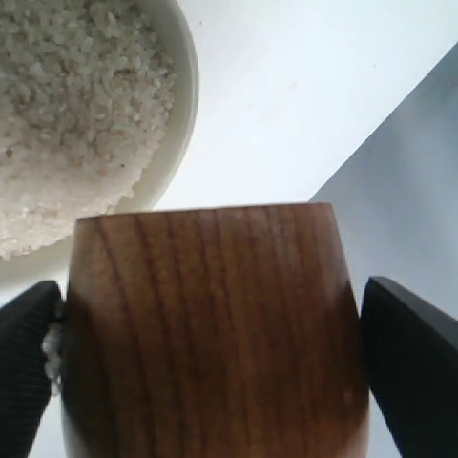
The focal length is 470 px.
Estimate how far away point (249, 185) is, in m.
0.332
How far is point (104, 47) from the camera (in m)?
0.151
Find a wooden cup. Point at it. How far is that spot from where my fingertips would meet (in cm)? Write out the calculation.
Where the fingertips would meet: pixel (211, 340), depth: about 12.0 cm
Wooden cup: pixel (213, 343), depth: about 8.3 cm
Forward = object depth - fingertip depth = 8.3 - 12.0 = -3.7 cm
Right of the fingertips: about 0.0 cm
Down from the fingertips: about -1.0 cm
Total distance = sqrt(forward^2 + right^2 + down^2) = sqrt((-3.7)^2 + 0.0^2 + (-1.0)^2) = 3.8 cm
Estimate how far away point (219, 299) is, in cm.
8.5
